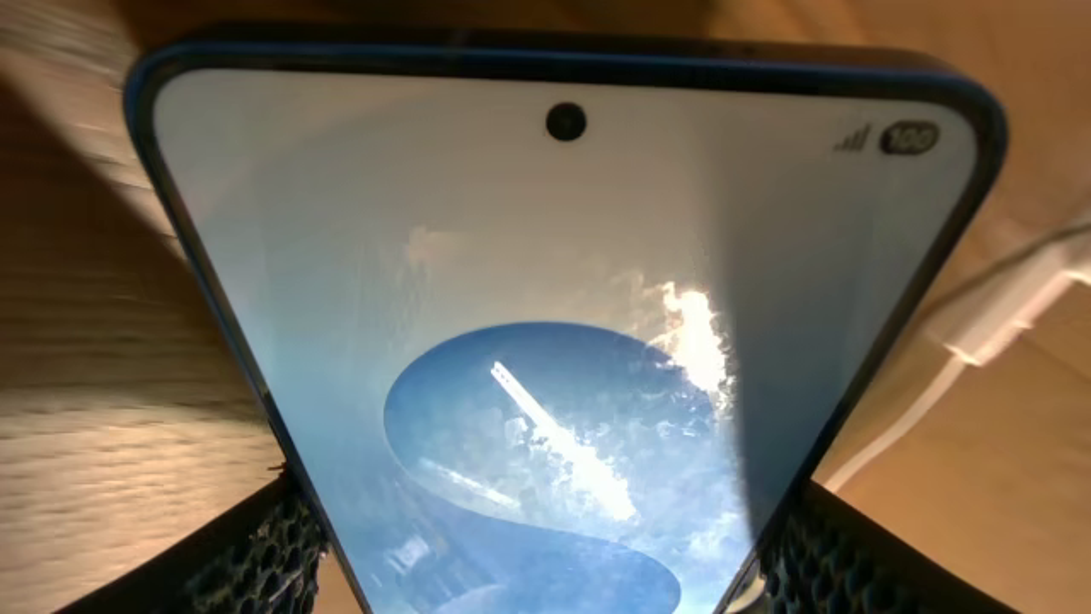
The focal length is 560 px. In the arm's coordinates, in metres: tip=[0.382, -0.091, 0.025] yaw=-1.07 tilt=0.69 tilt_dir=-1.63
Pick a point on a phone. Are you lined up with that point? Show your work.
Phone: at (566, 249)
Spot straight below the gripper: (544, 503)
Gap right in the image ≈ 0.002 m
Gap up in the image ≈ 0.055 m
Image right, in the arm's axes = (cos(yaw), sin(yaw)) = (cos(-1.07), sin(-1.07)) = (0.480, -0.877)
Image up, in the arm's axes = (-sin(yaw), cos(yaw)) = (0.877, 0.480)
Move = gap right × image right + gap up × image up = 0.002 × (0.480, -0.877) + 0.055 × (0.877, 0.480) = (0.049, 0.025) m
Goal = tip + move = (0.382, -0.091) + (0.049, 0.025) = (0.431, -0.066) m
Length of the move = √(0.049² + 0.025²) = 0.055 m
Lined up (within 0.02 m)? 0.055 ≥ 0.02, so no
